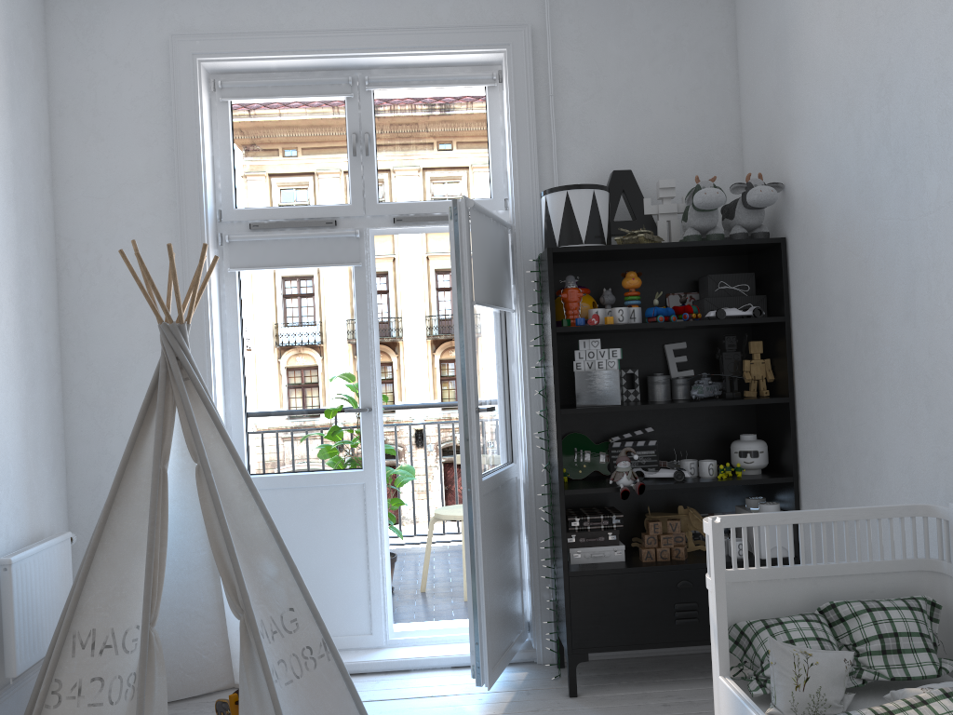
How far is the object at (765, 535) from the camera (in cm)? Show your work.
Endpoints: (761, 497), (761, 565)
Actual span: about 26.7 cm
Span in pixels = 565 - 497 = 68 px
Focal length: about 830 px
Depth = focal length * actual span / span in pixels = 830 * 26.7 / 68 = 325.9 cm
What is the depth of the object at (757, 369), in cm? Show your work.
Endpoints: (757, 341), (759, 397)
Actual span: about 22.1 cm
Span in pixels = sqrt((759 - 757)^2 + (397 - 341)^2) = 56 px
Depth = focal length * actual span / span in pixels = 830 * 22.1 / 56 = 327.6 cm
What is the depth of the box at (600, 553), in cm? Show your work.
Endpoints: (569, 556), (624, 552)
Actual span: about 21.7 cm
Span in pixels = sqrt((624 - 569)^2 + (556 - 552)^2) = 55 px
Depth = focal length * actual span / span in pixels = 830 * 21.7 / 55 = 327.5 cm
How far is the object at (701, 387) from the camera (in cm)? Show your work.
Endpoints: (648, 385), (742, 381)
Actual span: about 37.1 cm
Span in pixels = sqrt((742 - 648)^2 + (385 - 381)^2) = 94 px
Depth = focal length * actual span / span in pixels = 830 * 37.1 / 94 = 327.6 cm
